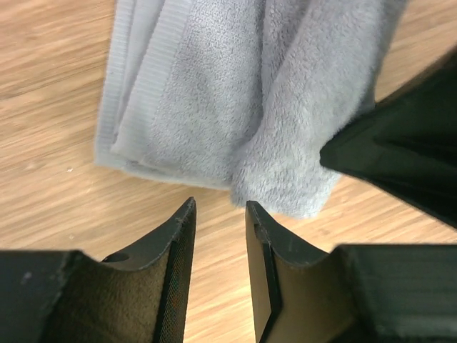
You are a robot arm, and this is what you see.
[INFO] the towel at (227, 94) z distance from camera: 159 mm.
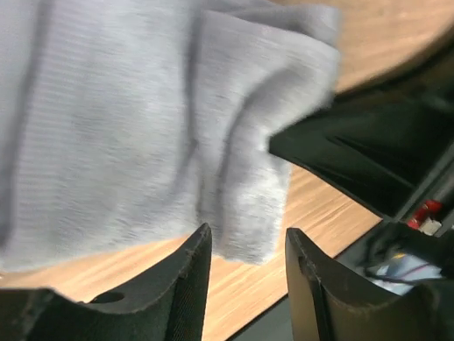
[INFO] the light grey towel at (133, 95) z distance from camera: 150 mm.
